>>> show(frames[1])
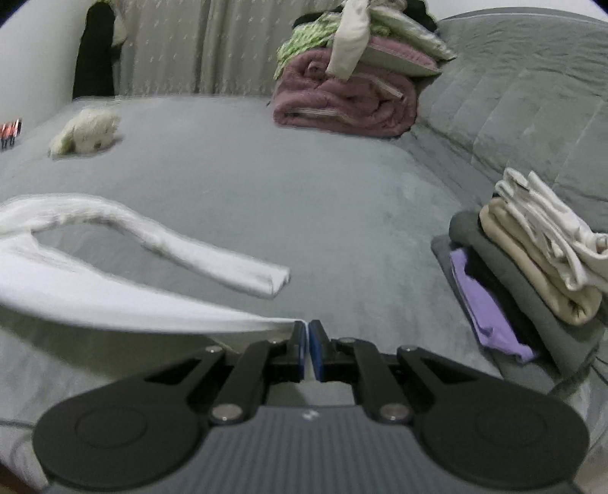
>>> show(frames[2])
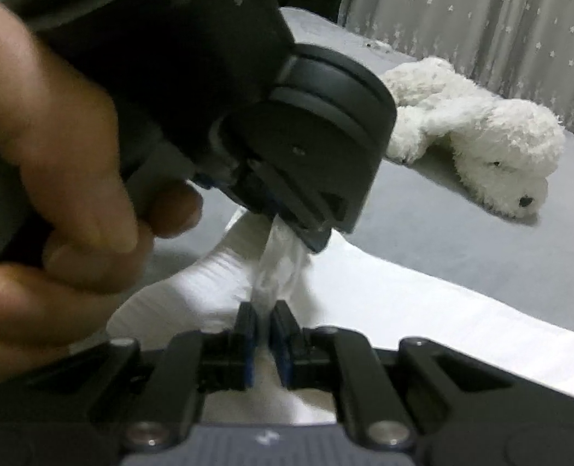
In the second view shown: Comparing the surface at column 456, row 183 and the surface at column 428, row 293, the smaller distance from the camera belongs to the surface at column 428, row 293.
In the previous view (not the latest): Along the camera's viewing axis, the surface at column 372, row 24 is 28.5 inches out.
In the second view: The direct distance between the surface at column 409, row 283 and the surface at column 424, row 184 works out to 6.8 inches.
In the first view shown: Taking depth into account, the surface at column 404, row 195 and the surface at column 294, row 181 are 9.3 inches apart.
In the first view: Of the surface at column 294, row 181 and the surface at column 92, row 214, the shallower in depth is the surface at column 92, row 214.
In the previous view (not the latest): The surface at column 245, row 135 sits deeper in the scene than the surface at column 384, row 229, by 12.2 inches.
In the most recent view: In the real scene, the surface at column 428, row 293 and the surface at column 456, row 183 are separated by 8.4 inches, point to point.
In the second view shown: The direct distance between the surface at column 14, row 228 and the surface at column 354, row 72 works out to 3.7 inches.
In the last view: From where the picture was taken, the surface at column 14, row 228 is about 3.0 inches away.
